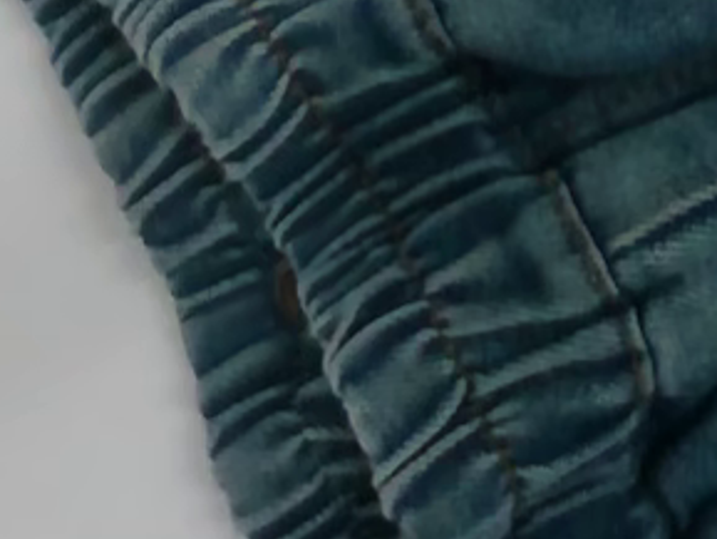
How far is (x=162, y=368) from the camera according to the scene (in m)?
0.229

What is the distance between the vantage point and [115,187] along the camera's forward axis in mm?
230

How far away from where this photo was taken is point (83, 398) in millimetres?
231

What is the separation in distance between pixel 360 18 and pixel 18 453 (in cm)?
8.4

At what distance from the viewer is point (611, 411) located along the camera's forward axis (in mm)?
213

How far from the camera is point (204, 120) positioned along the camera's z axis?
219 millimetres

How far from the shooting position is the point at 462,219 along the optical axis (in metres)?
0.216

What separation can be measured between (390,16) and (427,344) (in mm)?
48

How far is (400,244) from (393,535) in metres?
0.042

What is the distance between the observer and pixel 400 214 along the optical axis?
217 mm

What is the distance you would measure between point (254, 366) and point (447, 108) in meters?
0.048

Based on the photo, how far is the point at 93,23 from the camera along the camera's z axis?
23.1cm

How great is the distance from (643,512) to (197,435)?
0.066 meters

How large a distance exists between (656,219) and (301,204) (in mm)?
51

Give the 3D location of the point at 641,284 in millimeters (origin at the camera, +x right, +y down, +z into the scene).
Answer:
(39, 2, 211)

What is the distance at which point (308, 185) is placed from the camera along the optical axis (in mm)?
220

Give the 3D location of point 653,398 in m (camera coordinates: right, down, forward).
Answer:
(0.041, 0.018, 0.213)

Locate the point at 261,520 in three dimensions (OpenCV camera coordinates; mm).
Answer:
(-14, 37, 224)
